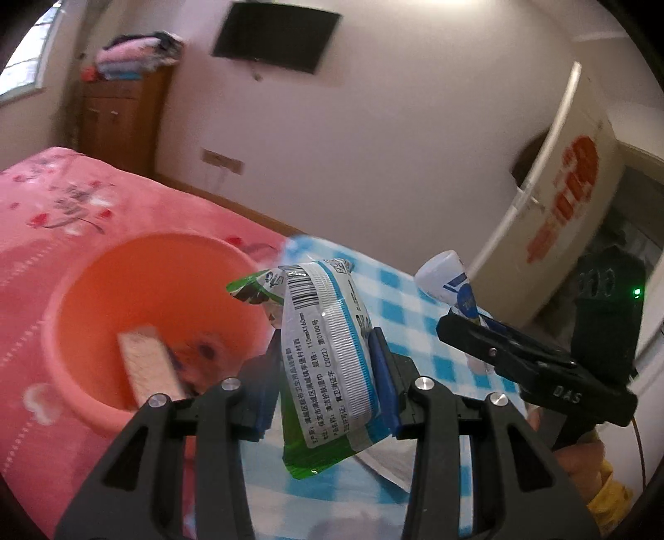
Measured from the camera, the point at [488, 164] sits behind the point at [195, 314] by ninety-three centimetres.
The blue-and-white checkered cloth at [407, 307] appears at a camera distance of fifty-three centimetres.
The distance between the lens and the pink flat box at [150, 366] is twenty-three centimetres.
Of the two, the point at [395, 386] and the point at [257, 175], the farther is the point at [257, 175].
